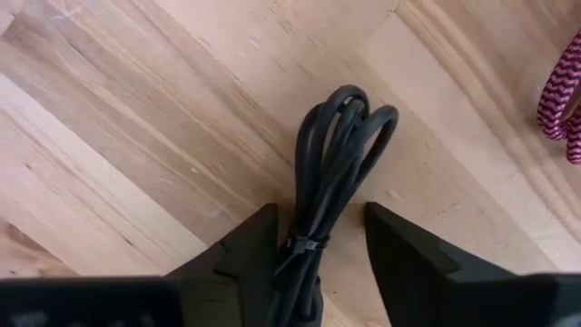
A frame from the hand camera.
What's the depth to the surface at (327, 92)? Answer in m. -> It's roughly 0.090 m from the lens.
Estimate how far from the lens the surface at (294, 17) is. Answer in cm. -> Its depth is about 8.5 cm.
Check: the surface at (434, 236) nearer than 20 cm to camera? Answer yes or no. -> Yes.
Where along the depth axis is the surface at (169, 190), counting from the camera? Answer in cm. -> 9.6 cm or so.
